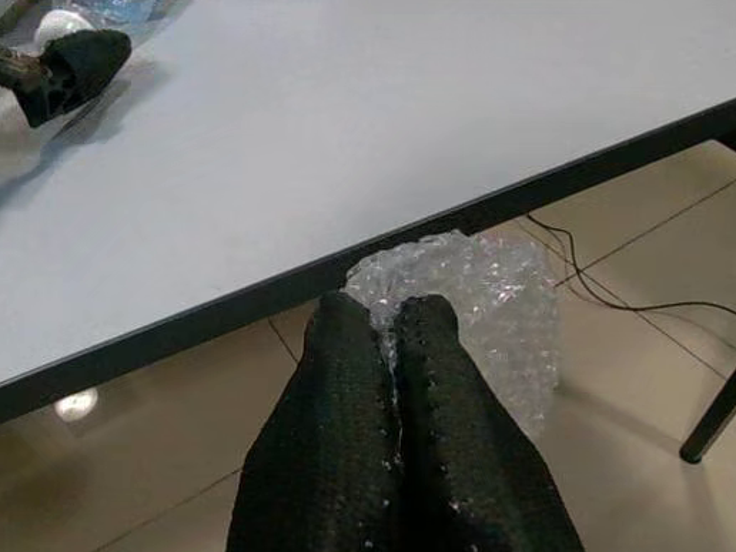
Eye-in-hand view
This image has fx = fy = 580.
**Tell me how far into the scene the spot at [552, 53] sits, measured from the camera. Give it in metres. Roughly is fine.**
0.25 m.

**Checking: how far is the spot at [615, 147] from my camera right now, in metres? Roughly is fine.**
0.21 m.

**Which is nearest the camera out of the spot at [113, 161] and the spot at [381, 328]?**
The spot at [381, 328].

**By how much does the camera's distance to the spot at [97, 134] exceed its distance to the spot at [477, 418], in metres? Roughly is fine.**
0.18 m.

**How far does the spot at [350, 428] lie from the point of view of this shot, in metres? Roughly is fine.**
0.06 m.

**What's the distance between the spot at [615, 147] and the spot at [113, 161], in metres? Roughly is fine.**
0.19 m.

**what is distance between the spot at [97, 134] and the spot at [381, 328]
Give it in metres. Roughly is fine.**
0.20 m.

